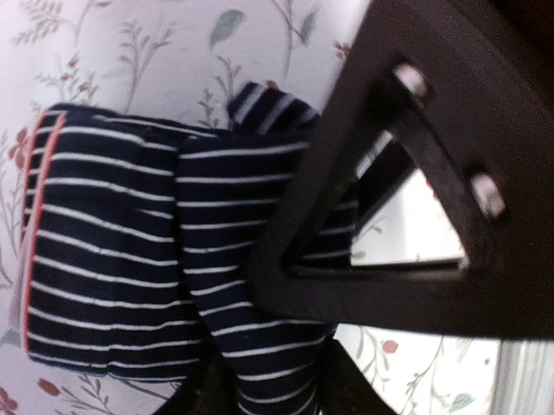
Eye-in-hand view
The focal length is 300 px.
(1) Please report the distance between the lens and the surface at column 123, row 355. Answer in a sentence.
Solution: Along the camera's viewing axis, the surface at column 123, row 355 is 0.073 metres out.
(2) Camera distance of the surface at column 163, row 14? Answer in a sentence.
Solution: The distance between the lens and the surface at column 163, row 14 is 0.100 metres.
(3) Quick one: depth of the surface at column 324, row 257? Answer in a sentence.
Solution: The distance from the camera to the surface at column 324, row 257 is 0.076 metres.
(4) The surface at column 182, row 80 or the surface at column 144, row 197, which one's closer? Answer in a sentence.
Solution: Looking at the surface at column 144, row 197 and the surface at column 182, row 80, the camera sits closer to the surface at column 144, row 197.
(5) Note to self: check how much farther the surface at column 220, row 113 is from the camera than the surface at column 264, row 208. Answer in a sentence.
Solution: The depth of the surface at column 220, row 113 minus the depth of the surface at column 264, row 208 comes out to 0.030 metres.
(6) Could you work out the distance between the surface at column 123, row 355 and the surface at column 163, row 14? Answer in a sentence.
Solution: Measured in 3D, the distance from the surface at column 123, row 355 to the surface at column 163, row 14 is 0.128 metres.
